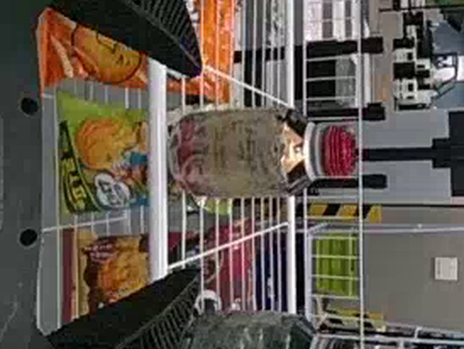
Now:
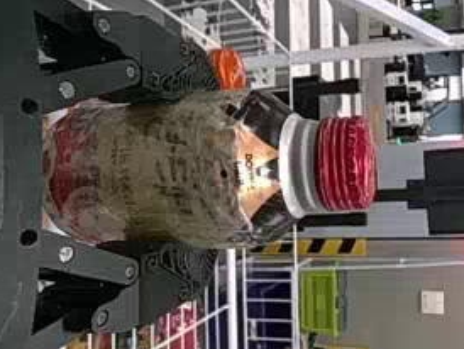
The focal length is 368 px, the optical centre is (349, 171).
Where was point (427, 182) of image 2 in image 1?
[453, 141]
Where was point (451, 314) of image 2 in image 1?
[463, 281]
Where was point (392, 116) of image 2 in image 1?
[399, 93]
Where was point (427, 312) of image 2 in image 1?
[440, 278]
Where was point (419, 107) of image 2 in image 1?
[426, 85]
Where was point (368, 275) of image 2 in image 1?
[382, 241]
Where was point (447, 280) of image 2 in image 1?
[461, 248]
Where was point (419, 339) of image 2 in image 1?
[431, 305]
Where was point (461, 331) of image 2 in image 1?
out of view
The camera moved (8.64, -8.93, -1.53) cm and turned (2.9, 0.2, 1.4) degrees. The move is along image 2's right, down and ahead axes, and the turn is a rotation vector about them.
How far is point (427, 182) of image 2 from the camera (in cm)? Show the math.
In image 1: (453, 141)
Lens distortion: small
Without the rotation = (453, 141) rotated by (-2.9, -0.2, -1.4) degrees = (451, 157)
Parallax in y = 157 - 182 = -25 px
Pixels from centre = 157 - 171 = -14 px
Depth = (focal length * move down - pixels from centre * move ahead) / parallax = (368 * (-8.93) - (-14) * (-1.53)) / (-25) = (-3286.24 - 21.42) / (-25) = -3307.66 / (-25) = 132.3 cm
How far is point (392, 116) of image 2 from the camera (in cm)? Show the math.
In image 1: (399, 93)
Lens distortion: small
Without the rotation = (399, 93) rotated by (-2.9, -0.2, -1.4) degrees = (396, 111)
Parallax in y = 111 - 116 = -5 px, too small to triangulate
Depth by eye: about 831.8 cm
